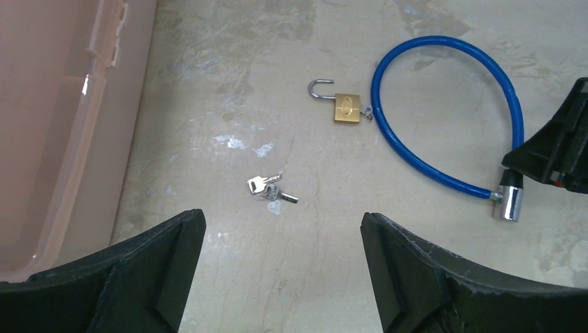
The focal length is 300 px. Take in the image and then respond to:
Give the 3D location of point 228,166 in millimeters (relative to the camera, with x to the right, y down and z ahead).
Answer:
(-84, -3, 355)

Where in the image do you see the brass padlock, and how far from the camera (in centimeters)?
(347, 109), 37.4 centimeters

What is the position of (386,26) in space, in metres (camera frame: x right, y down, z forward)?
(0.124, -0.201, 0.419)

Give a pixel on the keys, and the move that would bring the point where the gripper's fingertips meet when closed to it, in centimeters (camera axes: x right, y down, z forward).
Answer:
(262,187), offset (-3.4, -0.3, 20.0)

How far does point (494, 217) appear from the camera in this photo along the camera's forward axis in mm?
361

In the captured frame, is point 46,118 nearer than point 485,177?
Yes

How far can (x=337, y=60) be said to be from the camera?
400 millimetres

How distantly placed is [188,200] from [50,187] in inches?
5.39

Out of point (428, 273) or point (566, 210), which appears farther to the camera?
point (566, 210)

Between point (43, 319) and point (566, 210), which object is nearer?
point (43, 319)

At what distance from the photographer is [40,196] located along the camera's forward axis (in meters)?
0.215

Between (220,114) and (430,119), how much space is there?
0.271 meters

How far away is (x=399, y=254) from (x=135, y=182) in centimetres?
33.2

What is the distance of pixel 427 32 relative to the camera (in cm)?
42.1

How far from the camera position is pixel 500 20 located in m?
0.436

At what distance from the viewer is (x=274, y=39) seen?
40.2cm

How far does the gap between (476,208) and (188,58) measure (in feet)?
1.348

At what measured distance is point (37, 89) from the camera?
0.673 feet

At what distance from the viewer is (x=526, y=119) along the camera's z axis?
0.397 m
